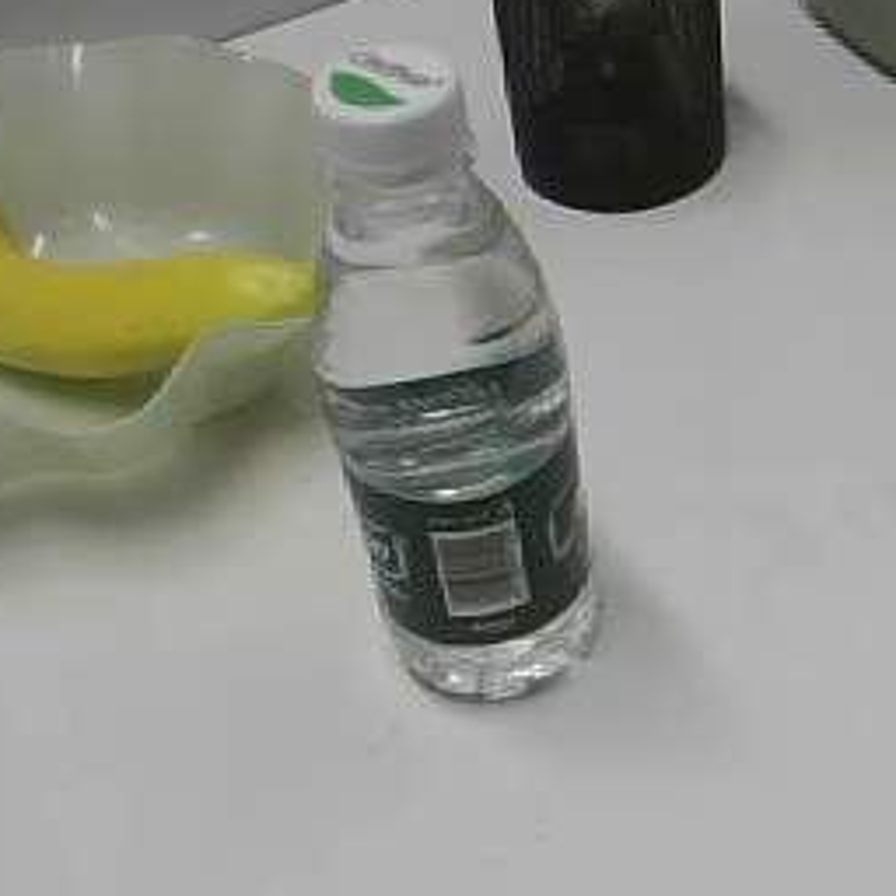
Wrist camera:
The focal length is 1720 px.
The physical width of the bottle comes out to five centimetres.
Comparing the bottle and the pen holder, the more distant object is the pen holder.
